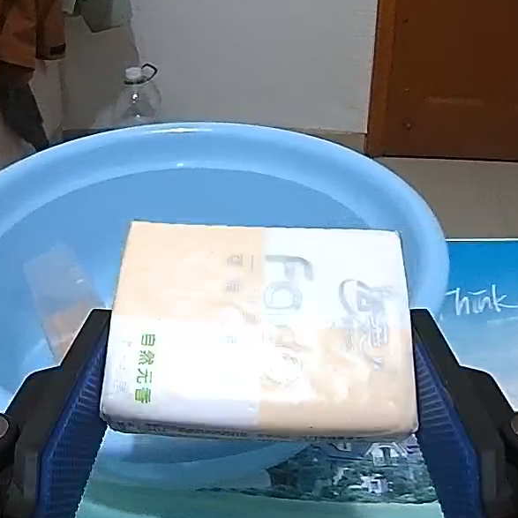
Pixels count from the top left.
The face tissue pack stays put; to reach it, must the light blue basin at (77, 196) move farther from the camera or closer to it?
closer
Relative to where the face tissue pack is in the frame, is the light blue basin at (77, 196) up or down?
up
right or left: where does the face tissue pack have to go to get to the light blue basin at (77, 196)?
left
